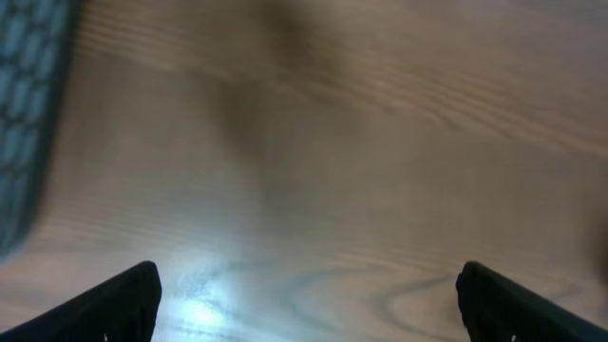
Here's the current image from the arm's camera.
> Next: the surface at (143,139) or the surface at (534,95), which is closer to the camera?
surface at (143,139)
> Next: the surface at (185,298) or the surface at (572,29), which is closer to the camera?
surface at (185,298)
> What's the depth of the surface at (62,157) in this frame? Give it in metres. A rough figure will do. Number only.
0.29
